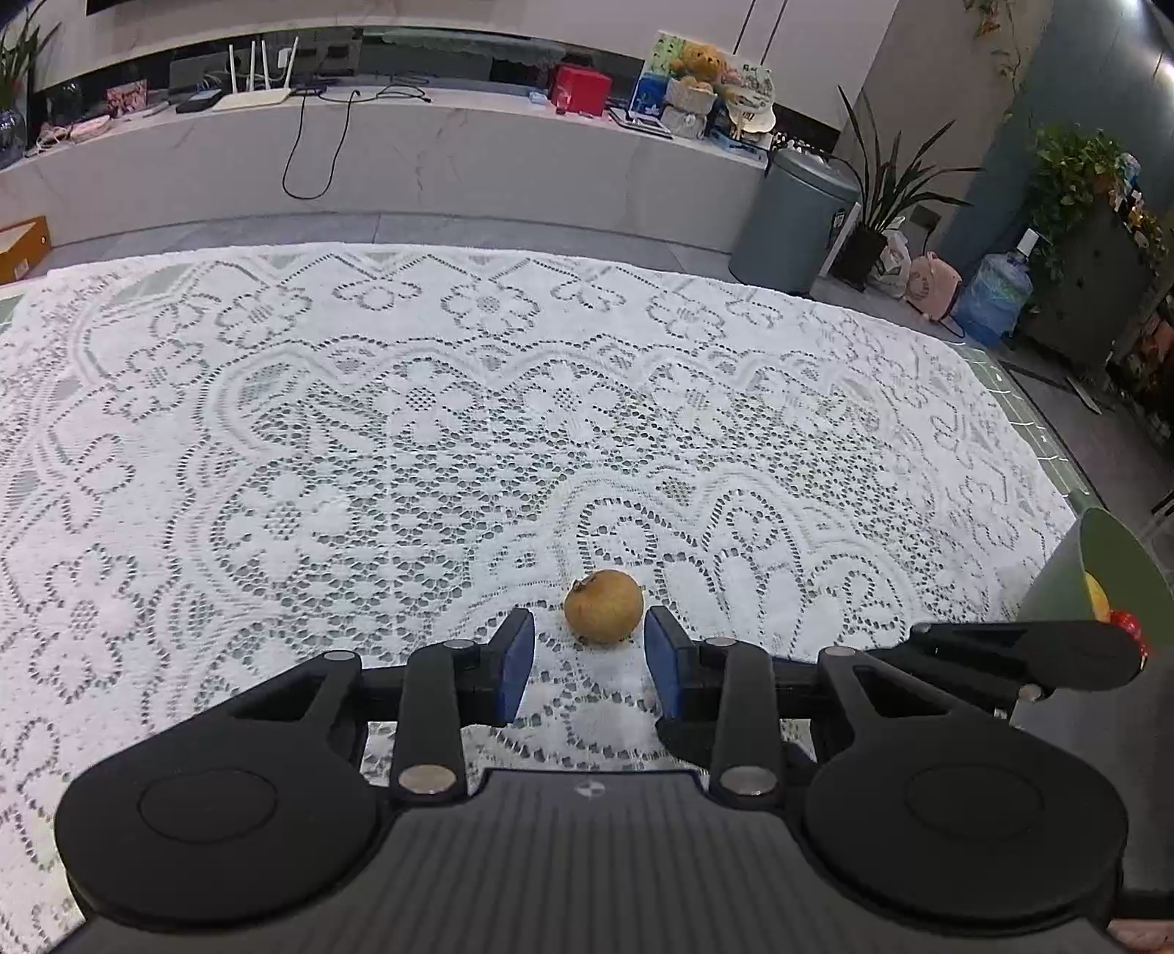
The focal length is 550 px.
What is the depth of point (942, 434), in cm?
37.4
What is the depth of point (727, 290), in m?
0.415
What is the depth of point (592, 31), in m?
1.109
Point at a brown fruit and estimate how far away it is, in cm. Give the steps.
Location: (605, 604)
Endpoints: (569, 625), (640, 590)
Span in pixels = √((640 - 569)² + (625 - 590)²) = 79 px
Physical span ≈ 2.8 cm
Distance from the camera = focal length × physical span / span in pixels = 550 × 2.8 / 79 = 19.5 cm
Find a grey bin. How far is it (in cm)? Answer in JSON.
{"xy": [805, 197], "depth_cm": 116.5}
